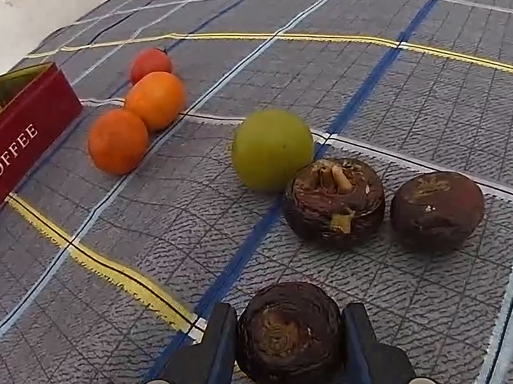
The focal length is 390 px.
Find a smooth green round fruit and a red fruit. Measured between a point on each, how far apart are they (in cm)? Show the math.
Smooth green round fruit: at (274, 146), depth ≈ 15.7 cm
Red fruit: at (150, 60), depth ≈ 26.4 cm
Gap across the image ≈ 13.1 cm
Depth gap = 26.4 − 15.7 = 10.7 cm
Total distance = √(gap across the image² + depth gap²) = √(13.1² + 10.7²) = 16.9 cm
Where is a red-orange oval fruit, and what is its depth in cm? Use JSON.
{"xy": [118, 137], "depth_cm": 19.7}
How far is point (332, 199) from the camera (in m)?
0.139
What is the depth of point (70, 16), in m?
1.486
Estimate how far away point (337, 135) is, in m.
0.192
